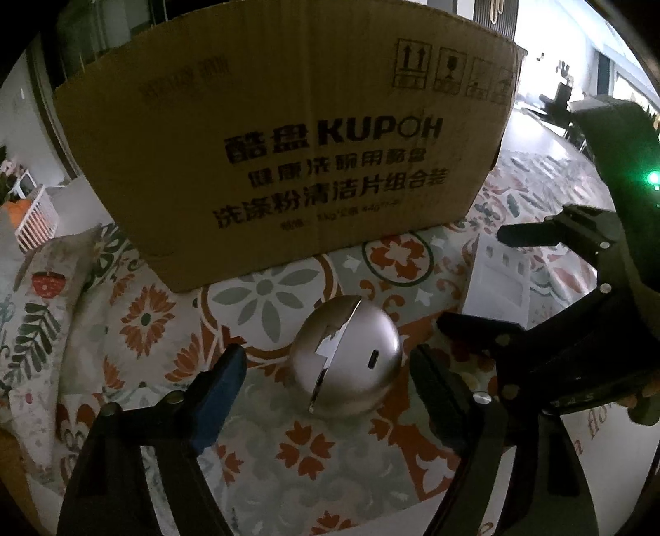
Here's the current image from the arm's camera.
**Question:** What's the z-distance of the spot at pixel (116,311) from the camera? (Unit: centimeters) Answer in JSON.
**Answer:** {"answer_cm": 14.9}

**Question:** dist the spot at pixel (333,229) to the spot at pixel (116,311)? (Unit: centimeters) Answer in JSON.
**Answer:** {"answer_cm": 18.0}

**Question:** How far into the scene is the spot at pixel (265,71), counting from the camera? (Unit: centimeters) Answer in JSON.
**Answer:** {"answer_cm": 6.5}

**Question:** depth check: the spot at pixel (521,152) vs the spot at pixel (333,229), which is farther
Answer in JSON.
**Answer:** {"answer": "spot at pixel (521,152)"}

